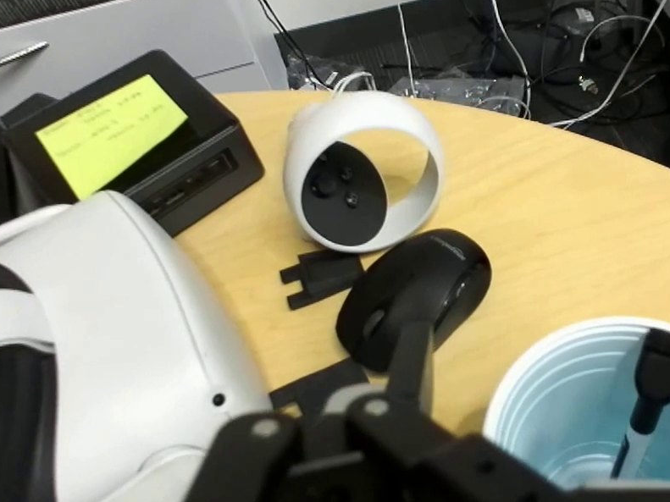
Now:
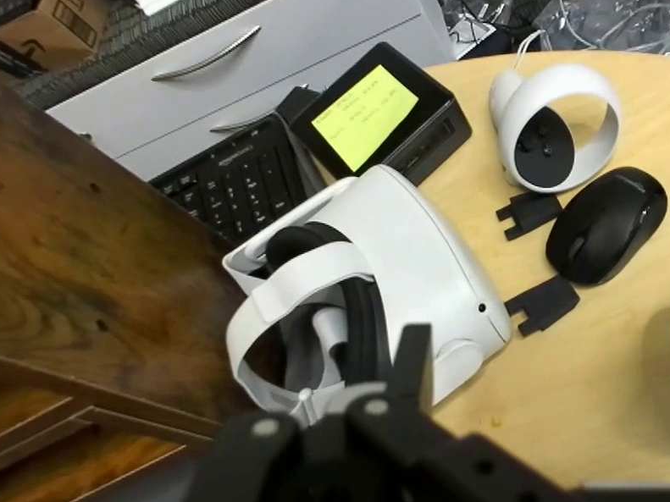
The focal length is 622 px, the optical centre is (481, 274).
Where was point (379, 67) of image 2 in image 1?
[147, 77]
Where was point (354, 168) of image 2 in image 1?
[82, 197]
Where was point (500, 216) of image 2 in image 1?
[284, 277]
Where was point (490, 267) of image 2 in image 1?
[261, 343]
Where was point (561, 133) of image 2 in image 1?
[371, 182]
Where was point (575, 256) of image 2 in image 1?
[372, 334]
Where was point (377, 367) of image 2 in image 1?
[29, 488]
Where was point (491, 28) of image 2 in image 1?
hidden
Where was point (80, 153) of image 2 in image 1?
out of view
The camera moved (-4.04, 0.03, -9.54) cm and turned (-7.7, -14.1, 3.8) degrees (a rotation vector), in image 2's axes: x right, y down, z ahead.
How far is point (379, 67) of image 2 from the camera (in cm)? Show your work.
In image 1: (147, 77)
Lens distortion: small
Corrected for the turn = (147, 77) rotated by (7.7, 14.1, -3.8) degrees = (300, 22)
Disparity in x = 300 - 379 = -79 px
Pixels from centre = 300 - 481 = -181 px
Depth = (focal length * move right - pixels from centre * move ahead) / disparity = (622 * (-4.04) - (-181) * (-9.54)) / (-79) = (-2512.88 - 1726.74) / (-79) = -4239.62 / (-79) = 53.7 cm
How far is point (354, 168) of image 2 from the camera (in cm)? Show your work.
In image 1: (82, 197)
Lens distortion: small
Corrected for the turn = (82, 197) rotated by (7.7, 14.1, -3.8) degrees = (260, 144)
Disparity in x = 260 - 354 = -94 px
Pixels from centre = 260 - 481 = -221 px
Depth = (focal length * move right - pixels from centre * move ahead) / disparity = (622 * (-4.04) - (-221) * (-9.54)) / (-94) = (-2512.88 - 2108.34) / (-94) = -4621.22 / (-94) = 49.2 cm
